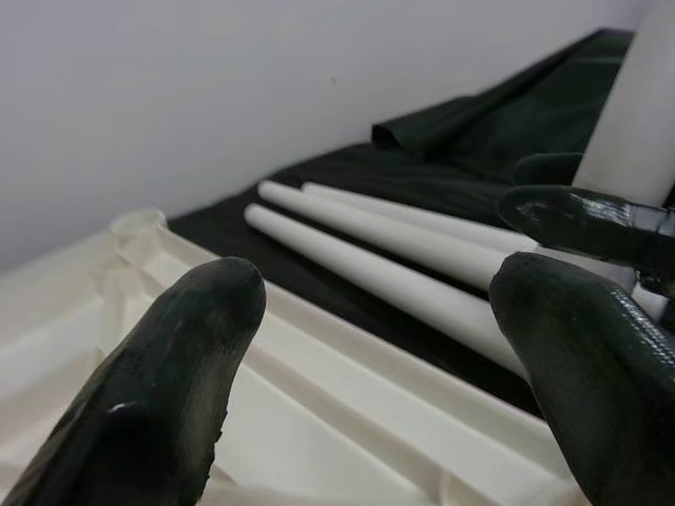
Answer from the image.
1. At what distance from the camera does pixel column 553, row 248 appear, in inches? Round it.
~7 inches.
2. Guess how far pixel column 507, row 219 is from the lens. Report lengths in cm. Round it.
~17 centimeters.
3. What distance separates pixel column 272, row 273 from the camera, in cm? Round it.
~46 centimeters.
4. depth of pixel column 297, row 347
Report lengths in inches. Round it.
~13 inches.
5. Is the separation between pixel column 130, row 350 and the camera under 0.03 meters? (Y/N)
N.
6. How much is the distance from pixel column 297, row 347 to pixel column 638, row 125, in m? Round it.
~0.25 meters.
